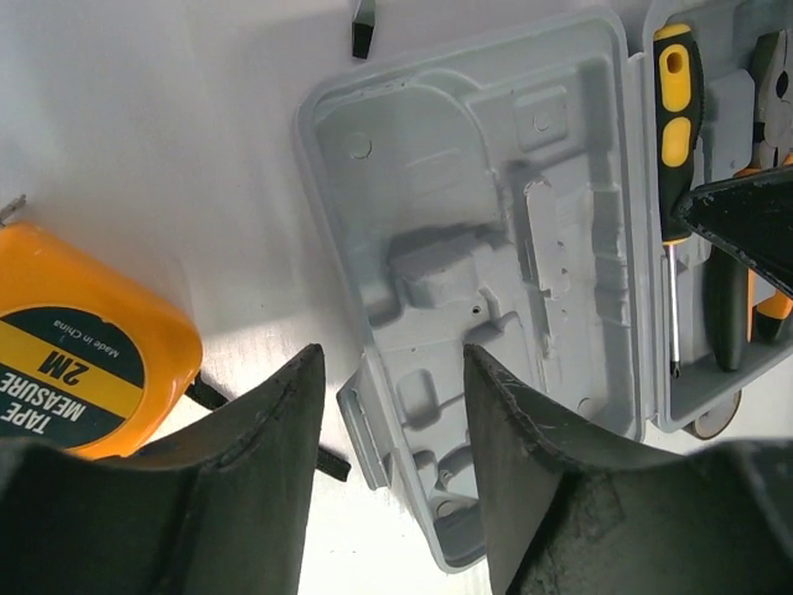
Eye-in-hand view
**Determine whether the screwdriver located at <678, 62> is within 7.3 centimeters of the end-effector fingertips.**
no

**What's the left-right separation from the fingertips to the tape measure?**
left 7.7 centimeters

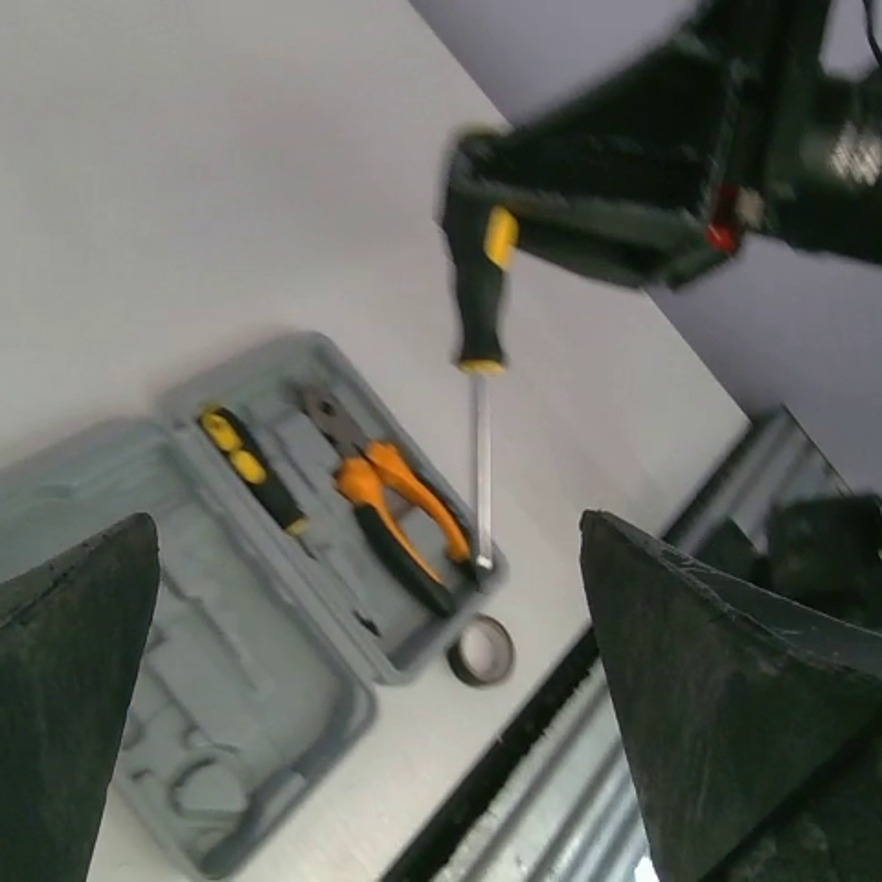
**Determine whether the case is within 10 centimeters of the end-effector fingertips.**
no

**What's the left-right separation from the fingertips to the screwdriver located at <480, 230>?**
right 3.7 centimeters

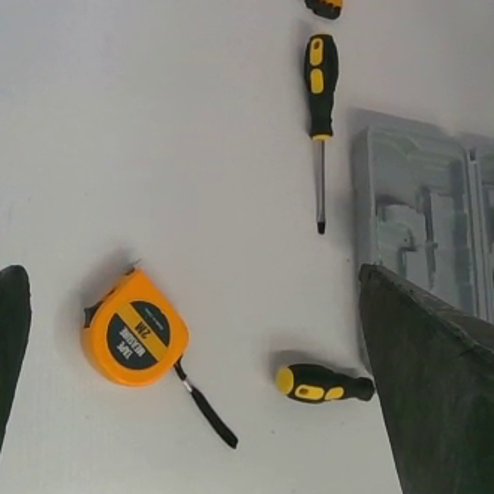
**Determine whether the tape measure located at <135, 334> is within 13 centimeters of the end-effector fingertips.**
no

